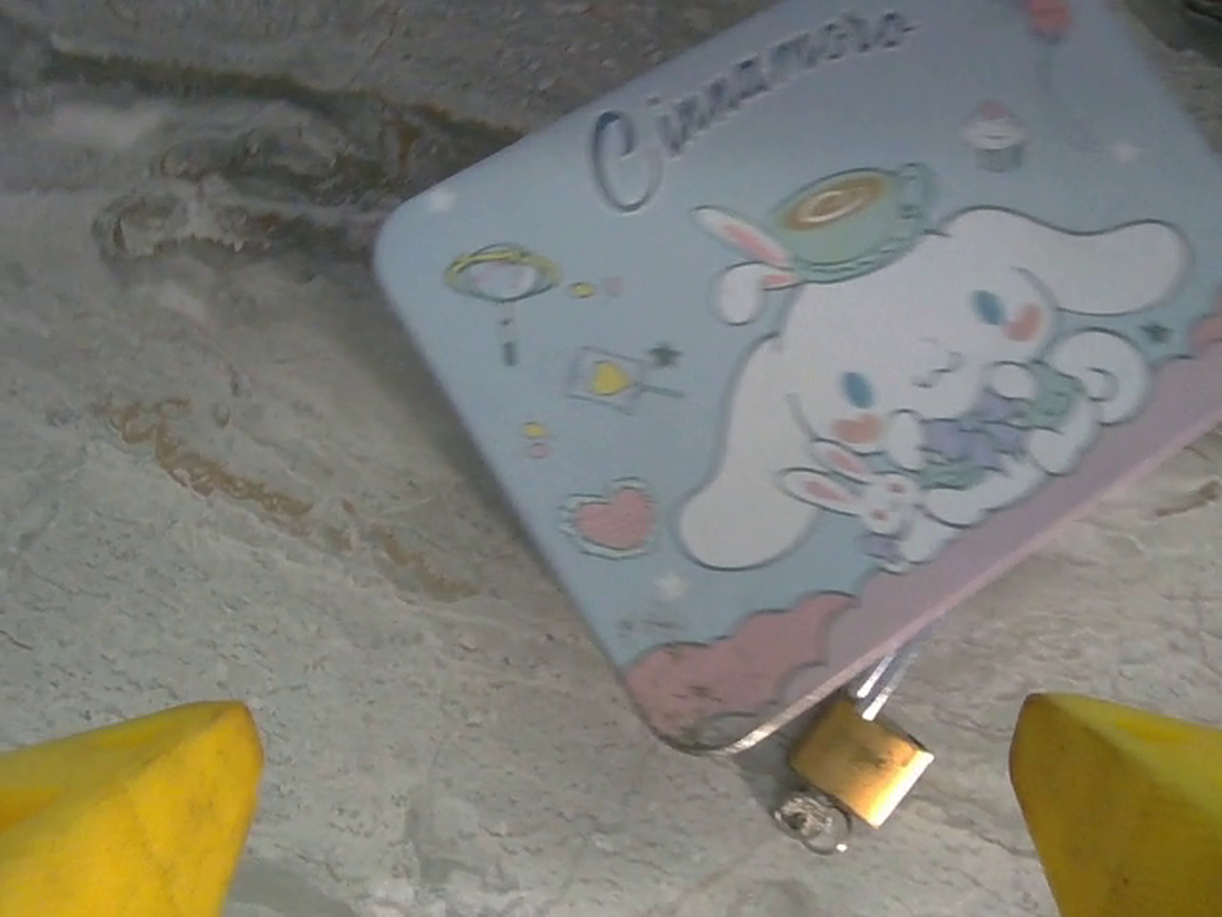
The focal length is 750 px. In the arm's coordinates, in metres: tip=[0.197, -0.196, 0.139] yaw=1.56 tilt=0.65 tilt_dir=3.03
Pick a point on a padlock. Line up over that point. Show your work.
Padlock: at (863, 763)
Spot straight below the gripper: (609, 696)
Offset right in the picture ≈ 0.072 m
Offset up in the picture ≈ -0.024 m
Picture right, in the arm's axes = (cos(yaw), sin(yaw)) = (cos(1.56), sin(1.56)) = (0.011, 1.000)
Picture up, in the arm's axes = (-sin(yaw), cos(yaw)) = (-1.000, 0.011)
Move = offset right × picture right + offset up × picture up = 0.072 × (0.011, 1.000) + (-0.024) × (-1.000, 0.011) = (0.025, 0.072) m
New position = tip + move = (0.197, -0.196) + (0.025, 0.072) = (0.222, -0.124) m
Distance to move = √(0.025² + 0.072²) = 0.076 m
Lined up to begin with (within 0.02 m)? 0.076 ≥ 0.02, so no
